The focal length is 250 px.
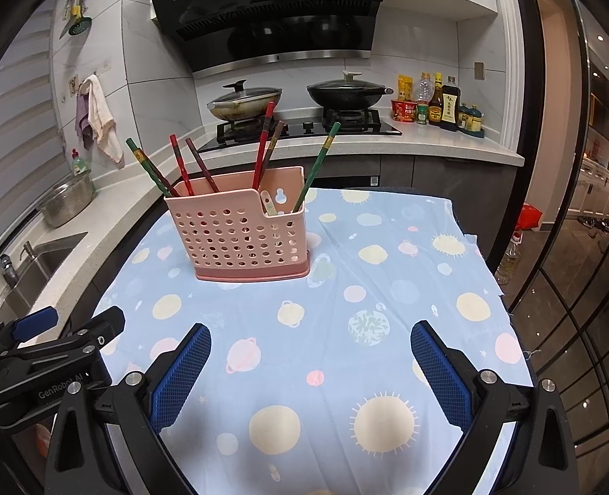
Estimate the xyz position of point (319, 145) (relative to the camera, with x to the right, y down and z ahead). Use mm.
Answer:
(44, -315, 722)

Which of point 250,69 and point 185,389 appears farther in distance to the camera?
point 250,69

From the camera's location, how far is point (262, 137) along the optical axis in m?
0.28

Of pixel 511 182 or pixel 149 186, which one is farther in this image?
pixel 511 182

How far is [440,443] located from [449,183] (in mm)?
862

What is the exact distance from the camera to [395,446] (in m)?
0.17

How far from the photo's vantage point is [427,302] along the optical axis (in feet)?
0.98

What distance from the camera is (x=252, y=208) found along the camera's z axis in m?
0.29

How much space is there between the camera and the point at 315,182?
31.94 inches

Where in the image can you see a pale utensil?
(268, 204)

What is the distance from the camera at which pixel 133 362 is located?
25.3cm

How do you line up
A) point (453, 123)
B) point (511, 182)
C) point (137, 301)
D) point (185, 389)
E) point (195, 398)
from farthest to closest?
point (453, 123) > point (511, 182) > point (137, 301) > point (195, 398) > point (185, 389)

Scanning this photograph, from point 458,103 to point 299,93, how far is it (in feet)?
2.58

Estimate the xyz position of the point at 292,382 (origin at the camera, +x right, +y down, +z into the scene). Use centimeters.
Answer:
(-1.4, 14.3, 23.6)

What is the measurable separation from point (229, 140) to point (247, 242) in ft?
2.46

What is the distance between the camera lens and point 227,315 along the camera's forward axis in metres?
0.32

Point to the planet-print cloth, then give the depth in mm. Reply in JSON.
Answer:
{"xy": [349, 348], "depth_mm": 262}

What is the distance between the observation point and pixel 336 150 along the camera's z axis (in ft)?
2.39

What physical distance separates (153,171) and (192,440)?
32.6 centimetres
